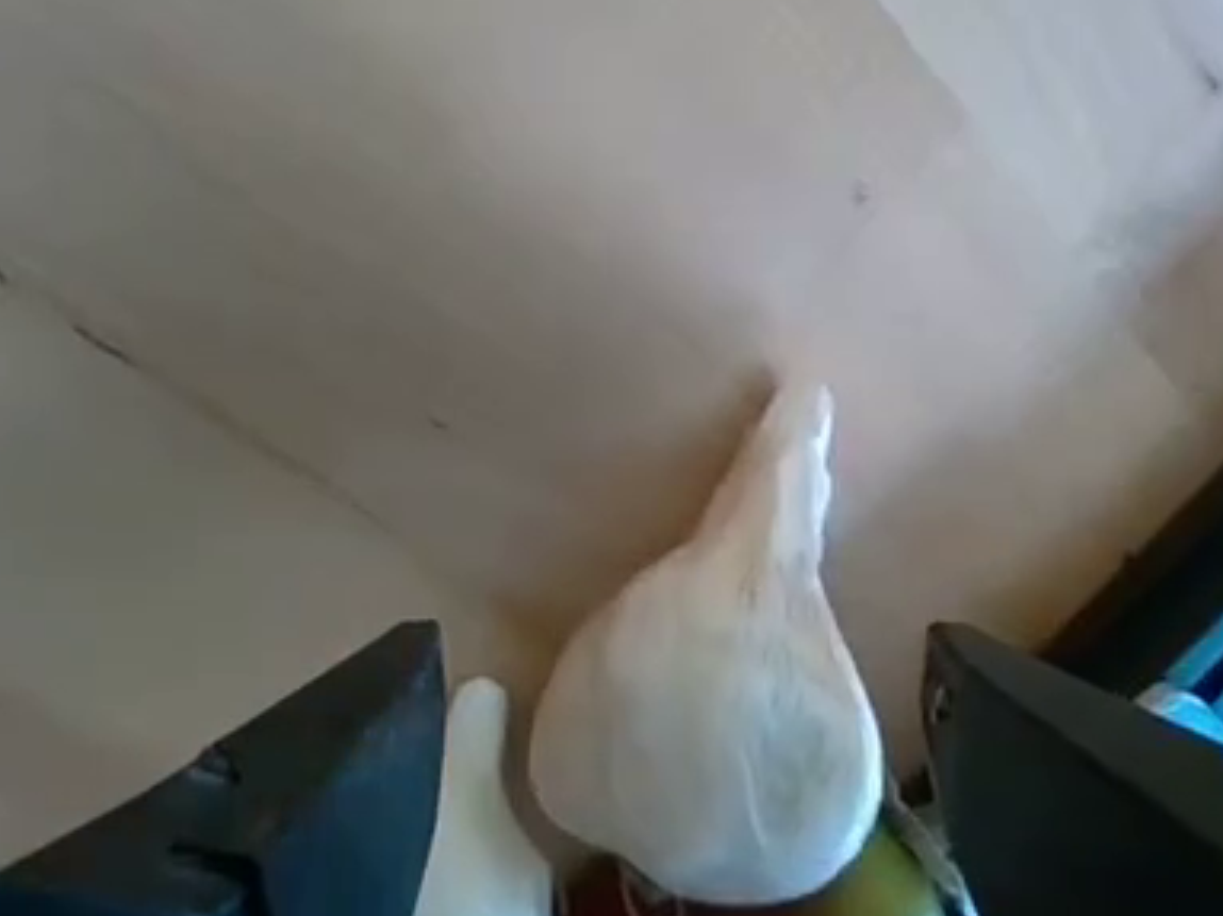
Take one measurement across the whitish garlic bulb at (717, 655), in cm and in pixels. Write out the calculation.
Physical size ≈ 3.7 cm
Edge pixels: (555, 678), (839, 638)
Size in the image = √((839 - 555)² + (678 - 638)²) = 287 px
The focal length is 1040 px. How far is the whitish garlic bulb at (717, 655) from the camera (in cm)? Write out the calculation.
Depth = focal length · physical size / size in the image = 1040 · 3.7 / 287 = 13.4 cm
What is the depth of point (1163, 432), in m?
0.168
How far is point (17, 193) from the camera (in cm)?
11.9
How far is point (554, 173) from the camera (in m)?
0.132
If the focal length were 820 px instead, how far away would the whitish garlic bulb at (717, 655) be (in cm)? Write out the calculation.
Depth = focal length · physical size / size in the image = 820 · 3.7 / 287 = 10.6 cm
